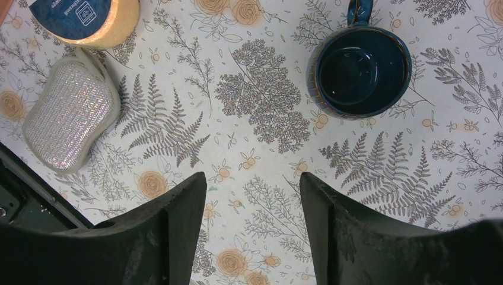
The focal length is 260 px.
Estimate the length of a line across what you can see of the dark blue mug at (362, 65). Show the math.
Actual size ≈ 7.8 cm
Edge pixels: (325, 38), (402, 94)
Apparent size = √((402 - 325)² + (94 - 38)²) = 95 px
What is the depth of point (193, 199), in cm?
12.1
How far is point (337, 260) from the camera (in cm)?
8.4
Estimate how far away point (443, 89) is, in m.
0.26
